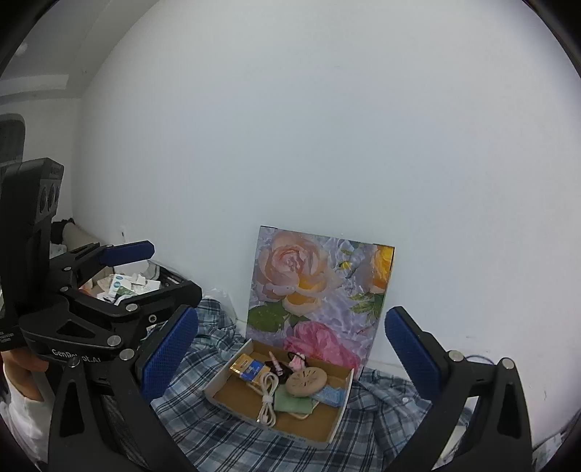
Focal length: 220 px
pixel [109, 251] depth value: 0.152 m
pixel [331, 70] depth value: 0.374 m
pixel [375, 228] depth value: 0.411 m
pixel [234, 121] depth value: 0.497 m
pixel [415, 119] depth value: 0.332 m
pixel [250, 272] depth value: 0.565 m
